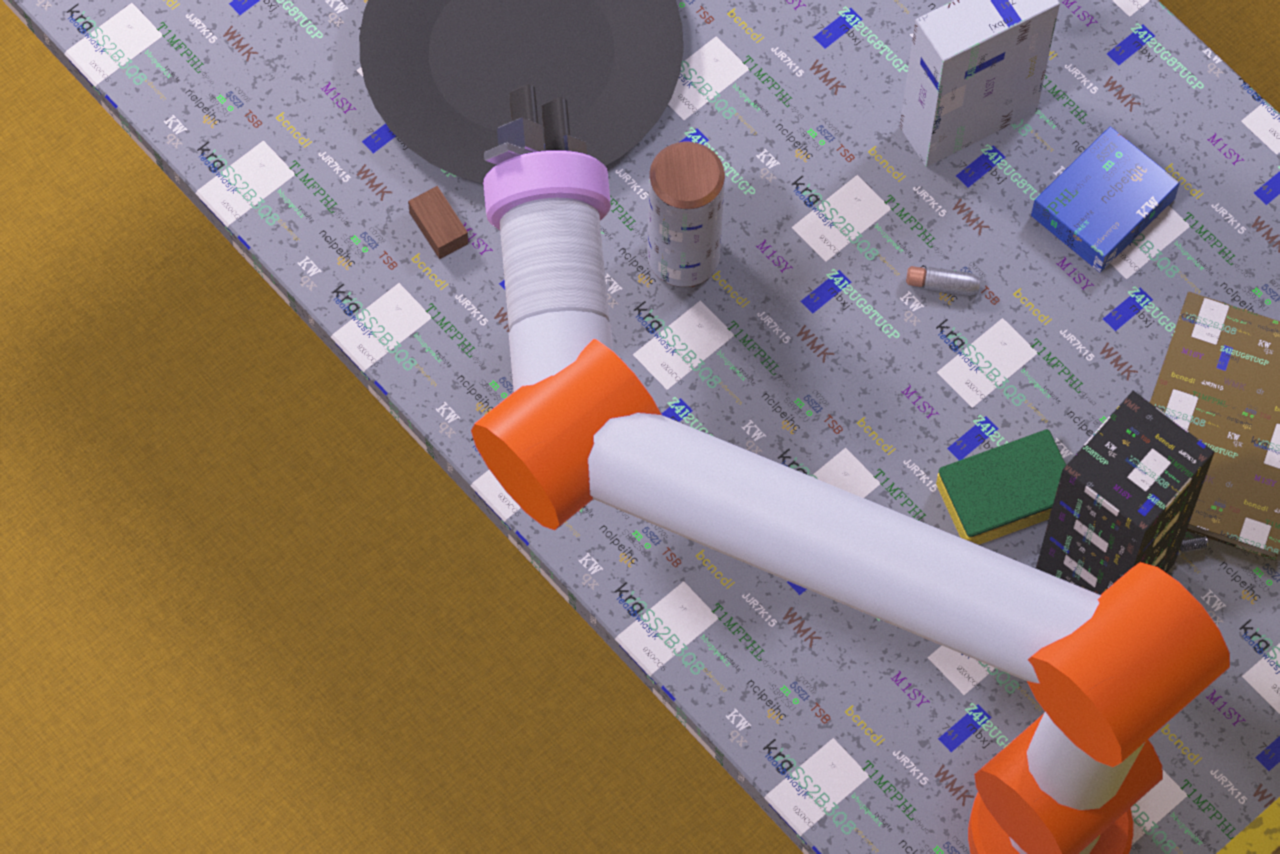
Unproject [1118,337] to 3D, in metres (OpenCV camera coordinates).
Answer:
(0.348, -0.065, 2.877)

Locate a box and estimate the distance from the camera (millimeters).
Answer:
(1105,199), 2892 millimeters

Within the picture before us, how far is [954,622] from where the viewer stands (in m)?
2.384

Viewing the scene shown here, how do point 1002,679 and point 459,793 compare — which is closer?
point 1002,679

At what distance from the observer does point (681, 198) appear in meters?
2.769

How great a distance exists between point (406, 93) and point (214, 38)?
0.155m

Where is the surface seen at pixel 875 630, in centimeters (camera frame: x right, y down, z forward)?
(16.6, 14.3, 278.4)

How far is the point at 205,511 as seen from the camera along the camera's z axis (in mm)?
3509

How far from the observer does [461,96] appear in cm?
294.7

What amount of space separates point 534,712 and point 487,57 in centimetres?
70.8

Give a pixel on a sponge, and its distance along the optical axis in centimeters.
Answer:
(1002, 487), 279.9 centimeters

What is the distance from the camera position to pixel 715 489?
2429 millimetres

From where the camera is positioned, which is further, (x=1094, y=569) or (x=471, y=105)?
(x=471, y=105)

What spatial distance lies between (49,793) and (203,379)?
40.8cm

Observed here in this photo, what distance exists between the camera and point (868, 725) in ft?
9.040

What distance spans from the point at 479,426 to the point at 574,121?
1.722 feet

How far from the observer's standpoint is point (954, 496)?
2796mm

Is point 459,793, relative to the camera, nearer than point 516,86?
No

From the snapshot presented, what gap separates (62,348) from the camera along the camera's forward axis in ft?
11.719
